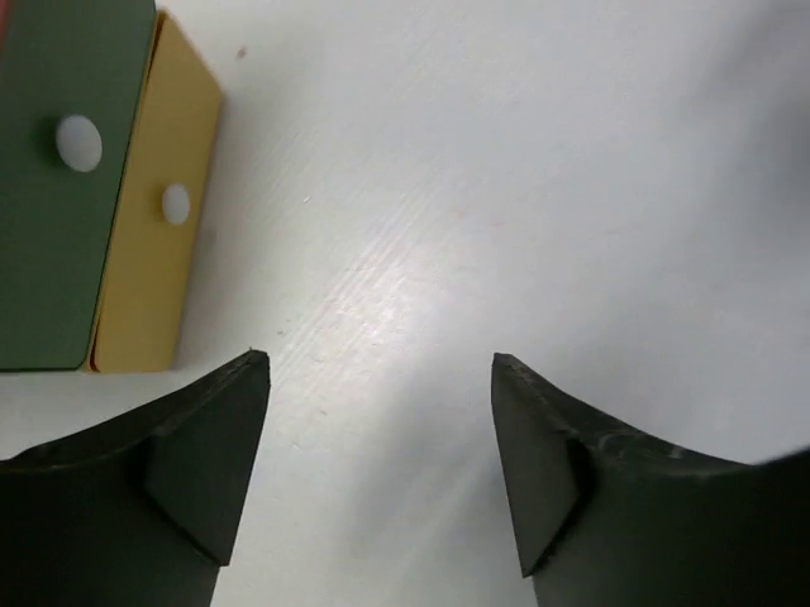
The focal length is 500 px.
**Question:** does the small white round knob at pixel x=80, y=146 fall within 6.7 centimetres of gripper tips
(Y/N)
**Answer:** N

